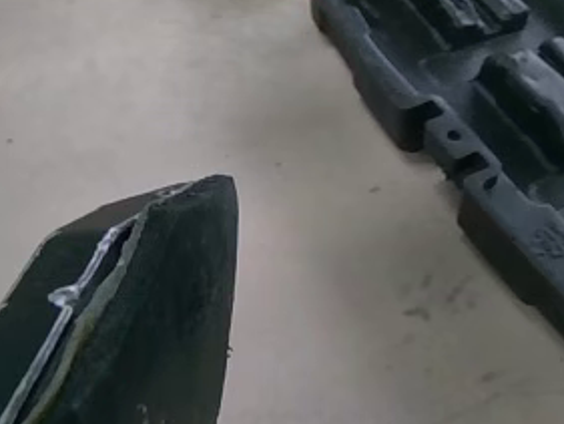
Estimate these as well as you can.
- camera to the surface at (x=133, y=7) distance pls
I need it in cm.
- The depth is 36.0cm.
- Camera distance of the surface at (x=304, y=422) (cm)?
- The camera is 24.8cm from the surface at (x=304, y=422).
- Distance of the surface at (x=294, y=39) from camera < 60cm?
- Yes
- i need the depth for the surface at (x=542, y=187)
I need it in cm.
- That's 29.0cm.
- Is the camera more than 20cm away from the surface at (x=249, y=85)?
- Yes
